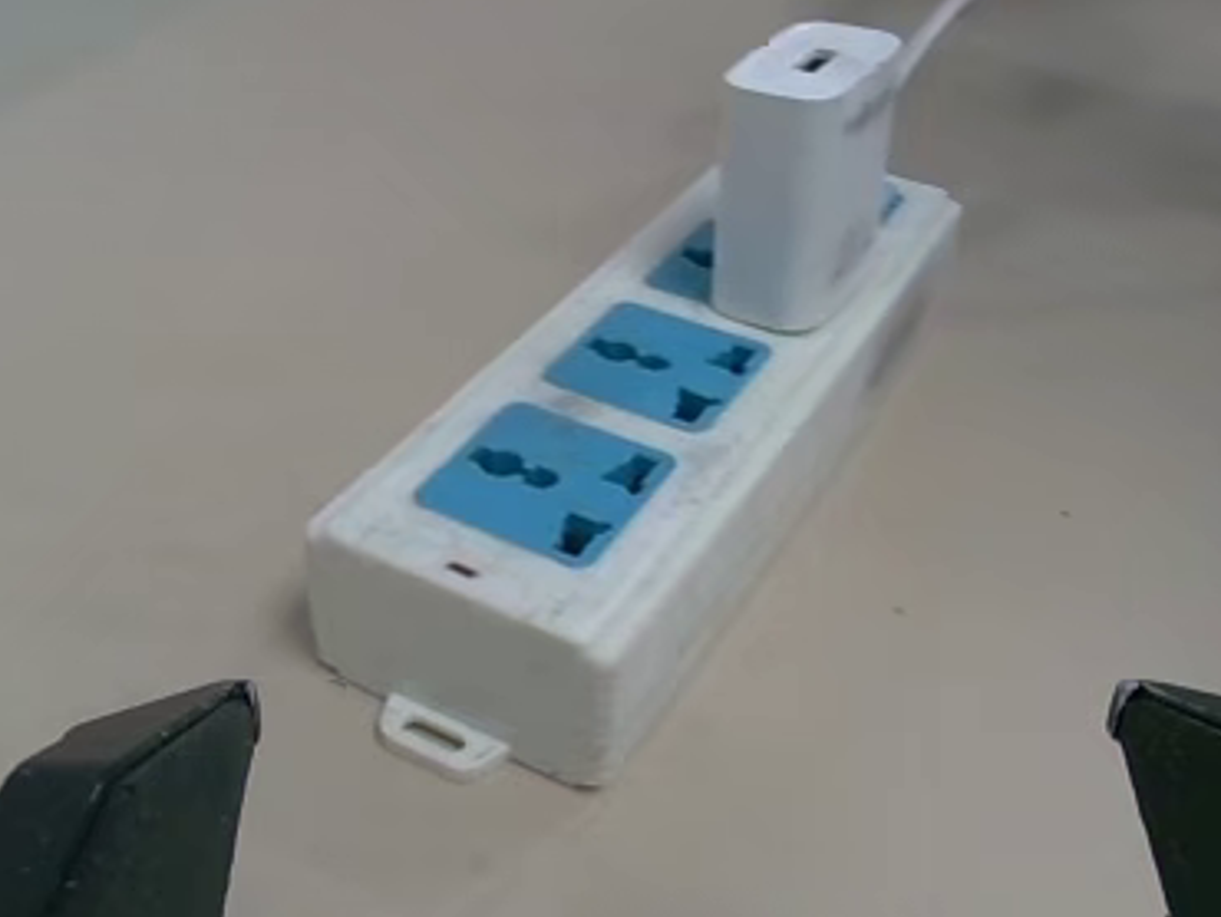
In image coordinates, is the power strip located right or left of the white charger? Left.
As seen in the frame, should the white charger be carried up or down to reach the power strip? Down.
